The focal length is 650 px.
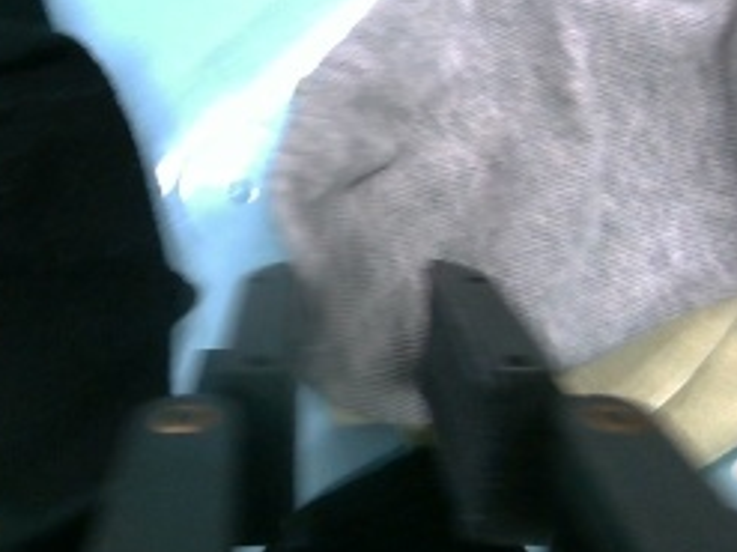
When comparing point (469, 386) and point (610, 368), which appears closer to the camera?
point (469, 386)

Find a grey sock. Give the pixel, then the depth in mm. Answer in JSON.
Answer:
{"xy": [595, 141], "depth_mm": 118}

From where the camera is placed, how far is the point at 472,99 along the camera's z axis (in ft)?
0.383

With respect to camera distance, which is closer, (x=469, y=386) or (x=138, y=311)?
(x=469, y=386)

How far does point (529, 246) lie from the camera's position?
116mm

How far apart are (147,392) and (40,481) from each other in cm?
2.5

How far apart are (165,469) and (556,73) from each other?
0.308ft

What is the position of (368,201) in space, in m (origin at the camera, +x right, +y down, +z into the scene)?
(0.000, -0.011, 0.096)

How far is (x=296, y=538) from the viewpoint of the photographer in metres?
0.122

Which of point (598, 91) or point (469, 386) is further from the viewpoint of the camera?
point (598, 91)

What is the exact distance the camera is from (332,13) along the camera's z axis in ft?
0.418

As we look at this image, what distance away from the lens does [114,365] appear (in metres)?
0.116

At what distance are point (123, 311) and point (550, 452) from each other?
0.077 meters

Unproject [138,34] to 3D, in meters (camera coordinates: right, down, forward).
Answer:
(-0.044, -0.046, 0.119)

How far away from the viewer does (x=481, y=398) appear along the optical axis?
76 millimetres

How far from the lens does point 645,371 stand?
0.125 m

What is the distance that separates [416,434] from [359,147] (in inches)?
2.35

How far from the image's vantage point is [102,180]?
4.26 inches
